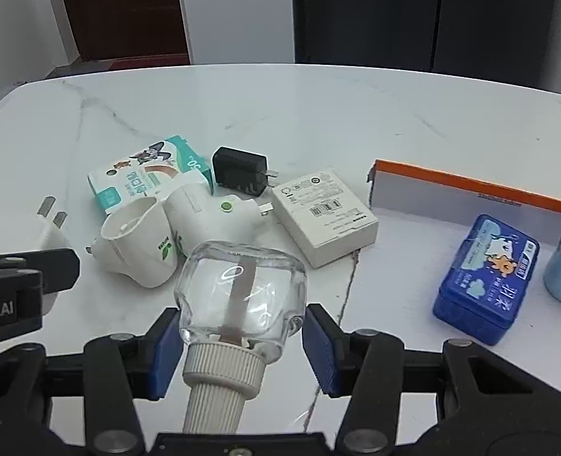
Question: whether the point at (171, 294) is farther from the viewer than the point at (455, 15)
Answer: No.

Question: whether the point at (420, 306) is farther from the viewer than the point at (236, 158)
Answer: No.

Question: whether the point at (350, 351) is farther from the viewer than the point at (93, 323)
Answer: No.

Question: Distance from the point at (236, 158) to the point at (171, 294)?
Answer: 12.7 centimeters.

Question: Along the viewing direction, how far away is the point at (431, 318)?
Answer: 27.9 centimeters.

